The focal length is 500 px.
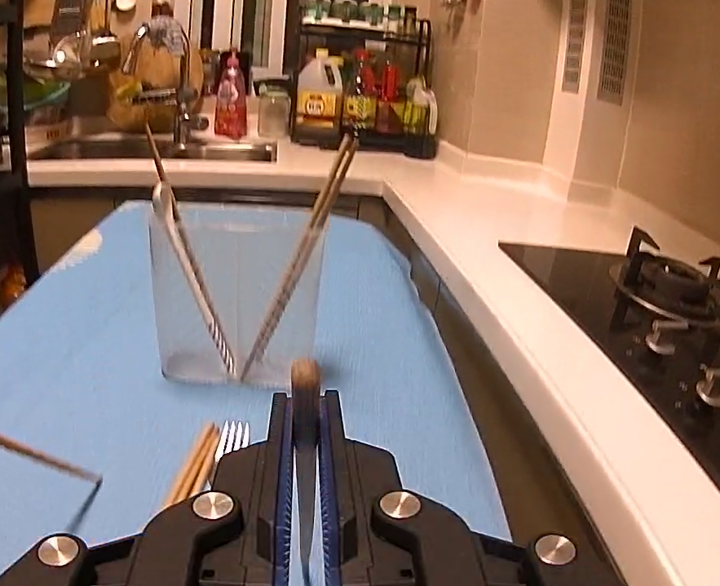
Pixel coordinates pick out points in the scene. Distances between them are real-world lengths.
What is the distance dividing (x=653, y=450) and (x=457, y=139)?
3.356 feet

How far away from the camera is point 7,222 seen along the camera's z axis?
3.040 ft

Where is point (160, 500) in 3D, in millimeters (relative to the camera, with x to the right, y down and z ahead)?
(-135, 146, 306)

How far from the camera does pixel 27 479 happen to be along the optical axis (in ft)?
0.948

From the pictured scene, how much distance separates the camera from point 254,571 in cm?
6.7

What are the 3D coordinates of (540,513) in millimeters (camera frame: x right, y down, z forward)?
(157, 186, 378)

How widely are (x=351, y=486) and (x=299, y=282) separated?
33.0 centimetres

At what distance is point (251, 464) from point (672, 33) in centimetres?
119.0

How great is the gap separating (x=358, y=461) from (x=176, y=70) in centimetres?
139.5

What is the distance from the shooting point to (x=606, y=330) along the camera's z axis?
504 millimetres

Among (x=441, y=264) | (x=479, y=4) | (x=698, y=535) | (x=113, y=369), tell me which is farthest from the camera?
(x=479, y=4)

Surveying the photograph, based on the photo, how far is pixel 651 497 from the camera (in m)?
0.279

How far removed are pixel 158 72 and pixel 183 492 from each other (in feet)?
4.033

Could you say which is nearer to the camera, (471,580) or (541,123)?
(471,580)

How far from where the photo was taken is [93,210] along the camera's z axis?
0.976 meters

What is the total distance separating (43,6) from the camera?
117.3cm

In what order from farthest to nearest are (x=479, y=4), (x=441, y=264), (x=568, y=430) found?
(x=479, y=4) → (x=441, y=264) → (x=568, y=430)

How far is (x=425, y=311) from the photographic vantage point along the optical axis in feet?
2.159

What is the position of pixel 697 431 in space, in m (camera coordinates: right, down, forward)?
(0.289, 0.115, 0.341)

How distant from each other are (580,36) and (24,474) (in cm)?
127.0

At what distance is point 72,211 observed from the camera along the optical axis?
0.969 metres

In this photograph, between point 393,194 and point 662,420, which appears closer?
point 662,420
